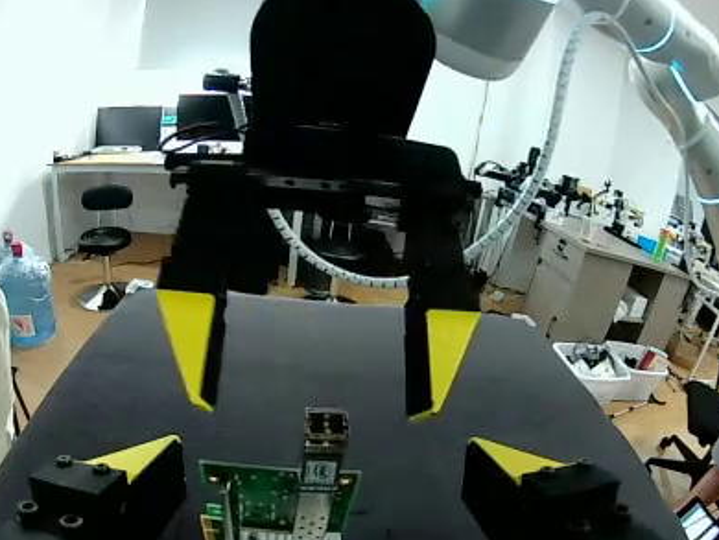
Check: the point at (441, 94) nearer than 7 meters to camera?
yes

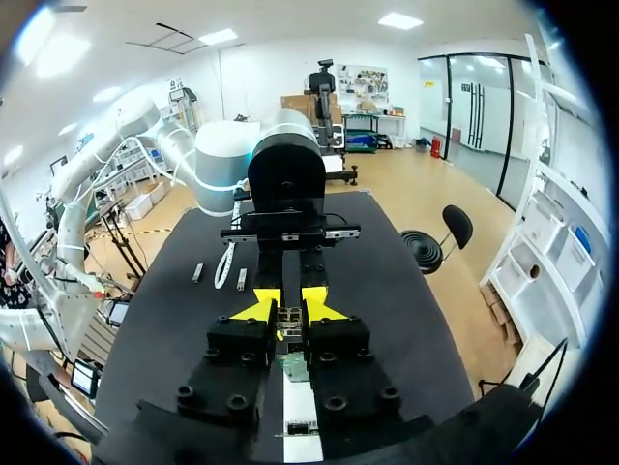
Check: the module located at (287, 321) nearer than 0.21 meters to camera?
yes

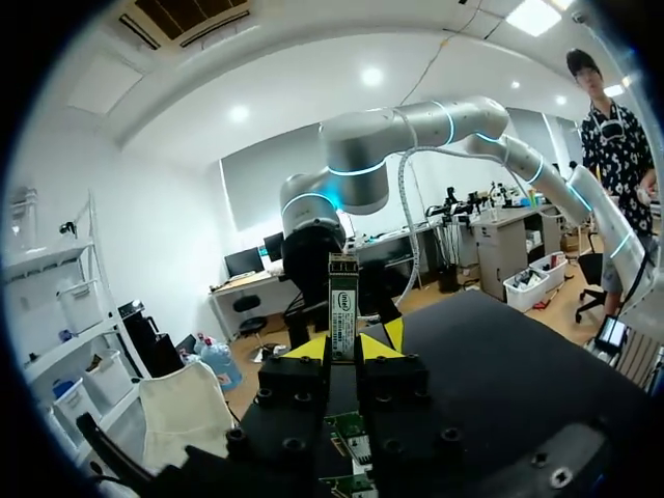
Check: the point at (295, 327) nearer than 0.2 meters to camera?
no

